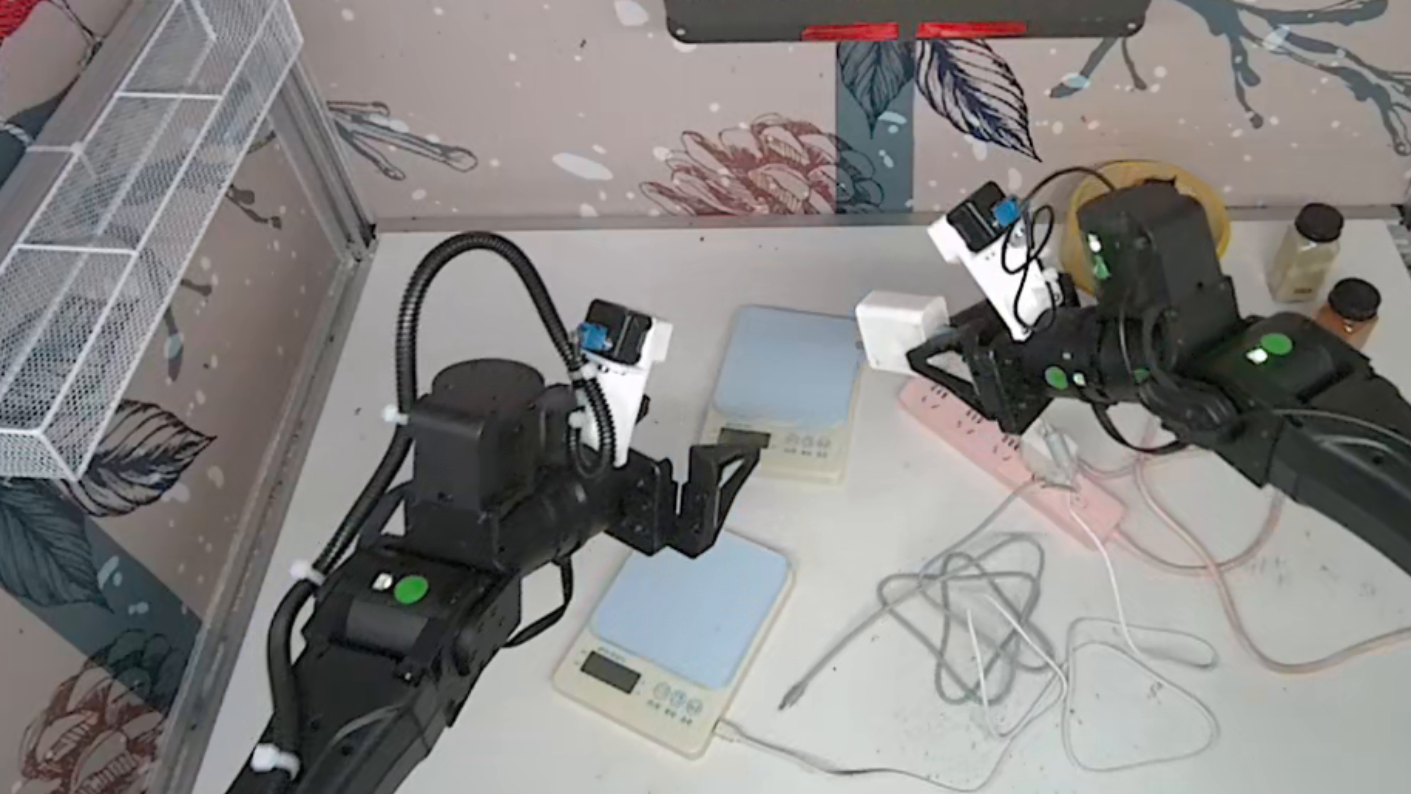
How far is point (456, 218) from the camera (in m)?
1.273
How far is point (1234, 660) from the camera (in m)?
0.916
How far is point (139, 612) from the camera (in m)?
0.904
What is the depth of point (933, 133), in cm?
120.5
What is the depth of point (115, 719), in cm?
87.0
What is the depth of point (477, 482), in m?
0.560
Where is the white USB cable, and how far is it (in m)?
(991, 782), 0.853 m
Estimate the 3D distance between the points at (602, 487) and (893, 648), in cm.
37.0
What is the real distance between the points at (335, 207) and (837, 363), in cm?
58.9
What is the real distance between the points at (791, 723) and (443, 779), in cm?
26.8
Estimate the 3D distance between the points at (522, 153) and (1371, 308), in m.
0.871
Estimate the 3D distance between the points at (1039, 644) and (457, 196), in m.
0.786
